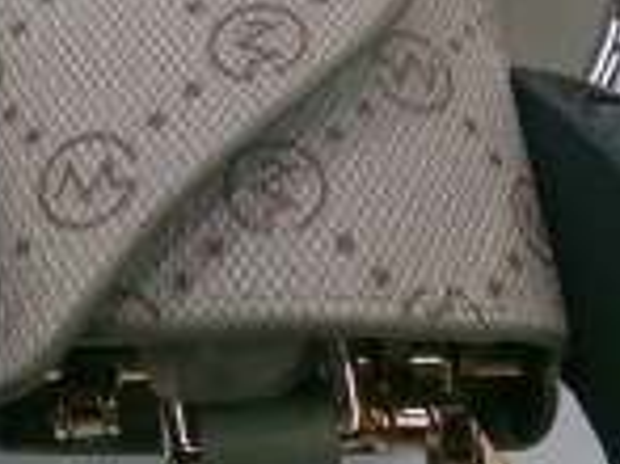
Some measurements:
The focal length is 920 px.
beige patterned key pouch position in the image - (250, 90)
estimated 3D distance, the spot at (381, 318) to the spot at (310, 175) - 1.5 cm
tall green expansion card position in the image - Tall green expansion card not found
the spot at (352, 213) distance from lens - 8.9 cm
